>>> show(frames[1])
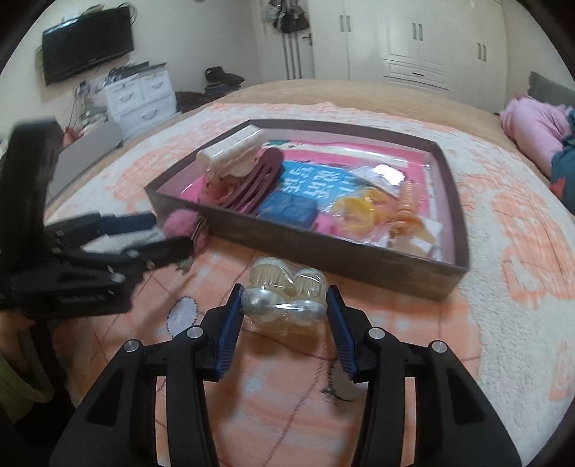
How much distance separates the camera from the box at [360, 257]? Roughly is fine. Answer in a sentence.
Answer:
Relative to the camera, the box at [360, 257] sits at a depth of 13 cm.
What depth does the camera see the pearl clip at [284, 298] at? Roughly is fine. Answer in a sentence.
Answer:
The pearl clip at [284, 298] appears at a camera distance of 10 cm.
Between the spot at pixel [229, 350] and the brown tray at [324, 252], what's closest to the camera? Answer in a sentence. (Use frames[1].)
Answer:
Measured from the camera, the closer of the spot at pixel [229, 350] and the brown tray at [324, 252] is the spot at pixel [229, 350].
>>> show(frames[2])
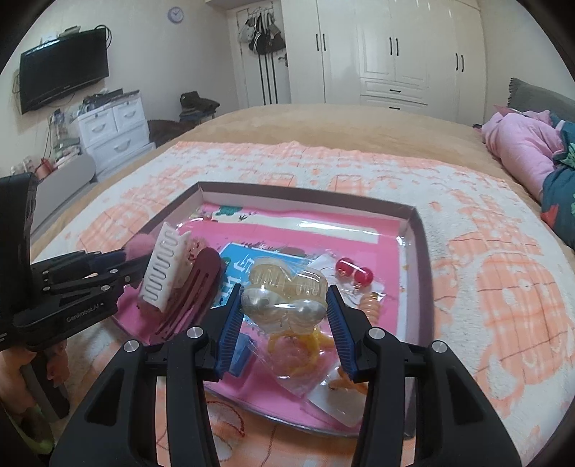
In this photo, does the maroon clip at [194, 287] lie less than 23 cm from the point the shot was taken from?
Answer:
yes
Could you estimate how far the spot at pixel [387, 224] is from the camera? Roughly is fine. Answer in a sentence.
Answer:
Relative to the camera, the spot at pixel [387, 224] sits at a depth of 24 cm.
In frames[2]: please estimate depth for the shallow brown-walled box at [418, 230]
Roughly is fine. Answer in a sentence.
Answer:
The camera is separated from the shallow brown-walled box at [418, 230] by 20 cm.
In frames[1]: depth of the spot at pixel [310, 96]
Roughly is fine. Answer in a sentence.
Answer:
The spot at pixel [310, 96] has a depth from the camera of 66 cm.
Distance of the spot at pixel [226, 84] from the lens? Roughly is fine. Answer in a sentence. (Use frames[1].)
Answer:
The distance between the lens and the spot at pixel [226, 84] is 186 cm.
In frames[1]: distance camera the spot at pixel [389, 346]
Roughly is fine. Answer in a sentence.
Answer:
The spot at pixel [389, 346] is at a depth of 6 cm.
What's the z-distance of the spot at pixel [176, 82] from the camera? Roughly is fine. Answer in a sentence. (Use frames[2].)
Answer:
The z-distance from the camera to the spot at pixel [176, 82] is 171 cm.
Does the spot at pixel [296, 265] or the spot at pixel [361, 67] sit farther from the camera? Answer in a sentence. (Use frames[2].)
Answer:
Between the spot at pixel [296, 265] and the spot at pixel [361, 67], the object deeper in the scene is the spot at pixel [361, 67].
